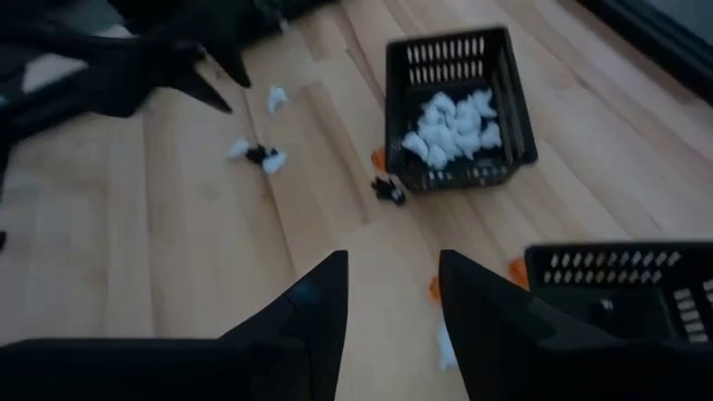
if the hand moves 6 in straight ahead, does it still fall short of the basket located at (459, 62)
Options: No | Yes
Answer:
Yes
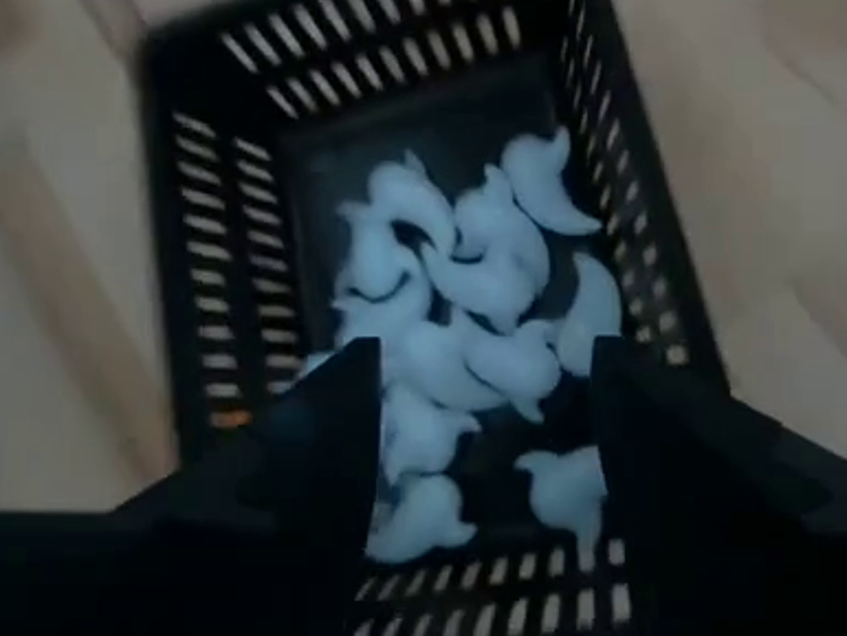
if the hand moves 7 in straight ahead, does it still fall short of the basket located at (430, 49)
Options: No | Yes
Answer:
No
